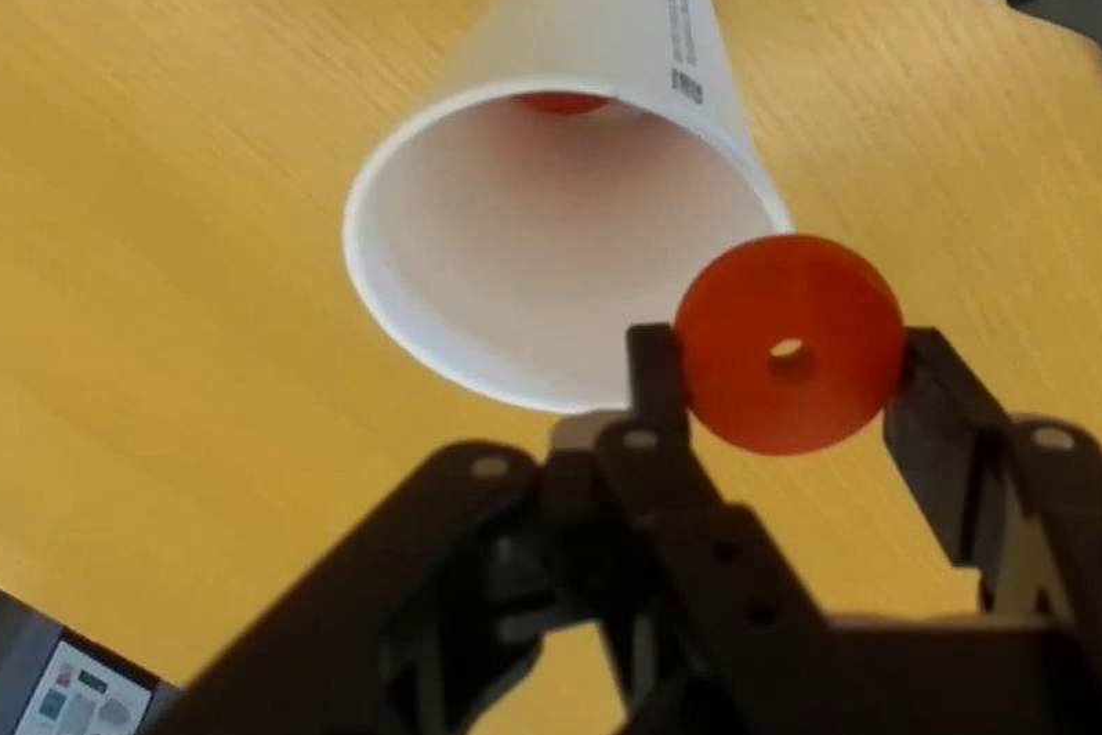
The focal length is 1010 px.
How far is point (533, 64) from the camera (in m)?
0.179
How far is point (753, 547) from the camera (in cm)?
9.7
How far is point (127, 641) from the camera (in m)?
0.536
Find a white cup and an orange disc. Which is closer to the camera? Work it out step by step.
White cup: pixel (601, 21), depth ≈ 19.8 cm
Orange disc: pixel (787, 297), depth ≈ 15.3 cm
Compare the depths: 15.3 < 19.8
Closer: orange disc
